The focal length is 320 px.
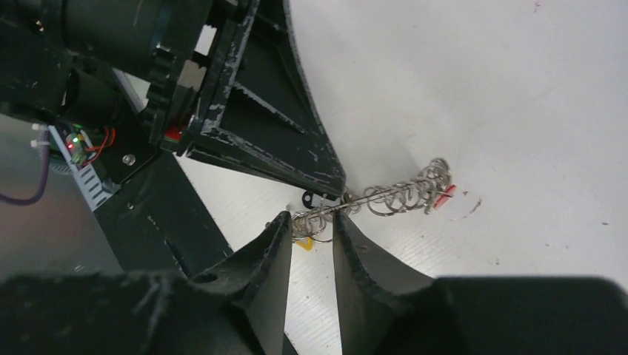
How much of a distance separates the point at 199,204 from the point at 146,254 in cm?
8.7

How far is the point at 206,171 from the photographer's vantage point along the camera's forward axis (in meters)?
0.370

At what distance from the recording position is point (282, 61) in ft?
0.550

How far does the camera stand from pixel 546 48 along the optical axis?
320mm

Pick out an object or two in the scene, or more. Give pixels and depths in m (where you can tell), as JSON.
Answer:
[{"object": "rim rings", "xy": [322, 217]}, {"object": "yellow tag", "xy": [304, 242], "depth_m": 0.337}]

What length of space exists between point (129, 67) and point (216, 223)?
24.2cm

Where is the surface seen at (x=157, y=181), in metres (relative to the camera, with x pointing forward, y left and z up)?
(0.380, 0.188, -0.001)

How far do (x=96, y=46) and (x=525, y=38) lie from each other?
373 mm

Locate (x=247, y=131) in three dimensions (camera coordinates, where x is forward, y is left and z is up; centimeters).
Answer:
(14.7, 3.1, 2.3)

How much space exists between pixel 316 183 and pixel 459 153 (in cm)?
21.4

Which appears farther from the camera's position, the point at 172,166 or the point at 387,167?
the point at 172,166

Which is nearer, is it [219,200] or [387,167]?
[387,167]

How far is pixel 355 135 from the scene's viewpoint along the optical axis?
0.344 m

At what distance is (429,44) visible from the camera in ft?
1.122

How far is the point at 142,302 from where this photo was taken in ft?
0.103

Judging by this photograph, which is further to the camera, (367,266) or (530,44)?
(530,44)

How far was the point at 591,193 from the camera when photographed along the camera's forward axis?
0.298 metres

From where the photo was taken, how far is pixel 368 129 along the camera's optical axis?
1.123 ft
